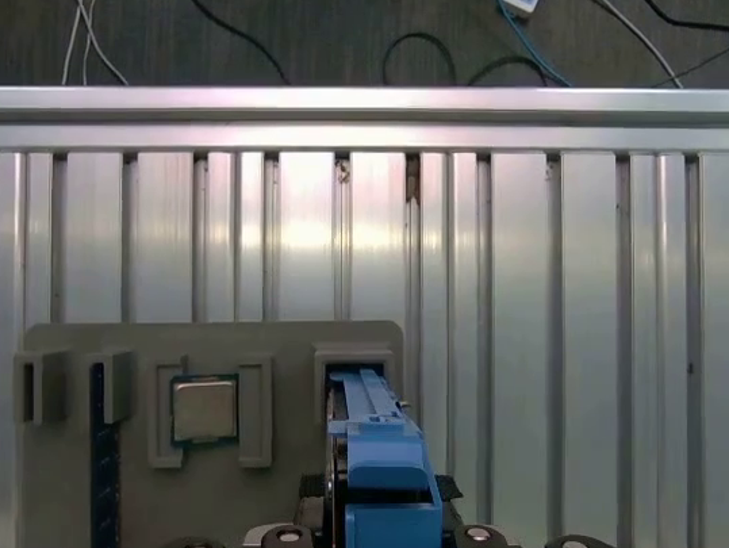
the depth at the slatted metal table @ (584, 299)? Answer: 309 mm.
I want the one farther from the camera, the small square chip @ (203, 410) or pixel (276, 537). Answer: The small square chip @ (203, 410).
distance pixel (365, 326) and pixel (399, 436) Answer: 159 mm.
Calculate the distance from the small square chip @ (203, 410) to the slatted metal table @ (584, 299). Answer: 219 mm.
